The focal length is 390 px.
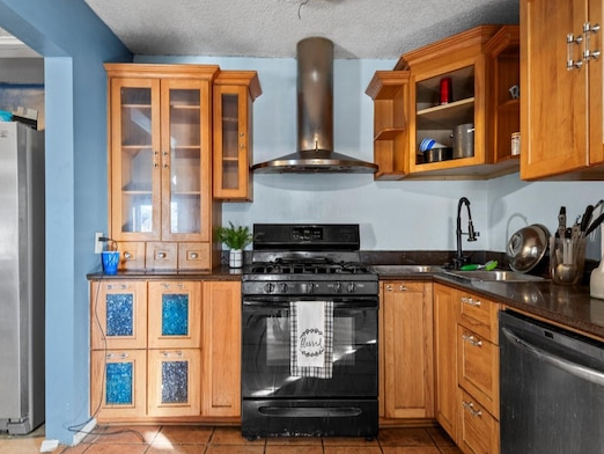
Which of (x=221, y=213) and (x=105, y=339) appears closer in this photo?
(x=105, y=339)

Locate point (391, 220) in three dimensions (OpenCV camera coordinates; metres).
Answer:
(0.68, -0.05, 2.90)

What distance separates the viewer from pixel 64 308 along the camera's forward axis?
2.08 metres

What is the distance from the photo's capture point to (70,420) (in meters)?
2.06

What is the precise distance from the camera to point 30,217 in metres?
2.15

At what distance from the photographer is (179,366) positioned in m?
2.24

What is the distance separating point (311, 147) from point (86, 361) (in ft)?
6.20

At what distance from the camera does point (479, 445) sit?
1.68m

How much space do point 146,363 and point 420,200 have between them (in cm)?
215

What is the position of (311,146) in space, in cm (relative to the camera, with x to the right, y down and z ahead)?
(7, -55, 263)

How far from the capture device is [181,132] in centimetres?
253

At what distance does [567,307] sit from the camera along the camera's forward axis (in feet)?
4.26

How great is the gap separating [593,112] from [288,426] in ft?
6.53

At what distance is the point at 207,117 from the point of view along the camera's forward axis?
2.47 m

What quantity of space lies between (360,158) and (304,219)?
2.04 ft

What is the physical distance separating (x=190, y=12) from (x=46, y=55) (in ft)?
2.66

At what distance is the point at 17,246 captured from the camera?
2.10 meters

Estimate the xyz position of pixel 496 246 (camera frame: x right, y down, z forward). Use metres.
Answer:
(1.39, 0.14, 2.76)

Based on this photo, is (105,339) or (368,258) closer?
(105,339)

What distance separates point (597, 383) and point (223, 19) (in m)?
2.46

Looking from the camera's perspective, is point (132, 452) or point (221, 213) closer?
point (132, 452)
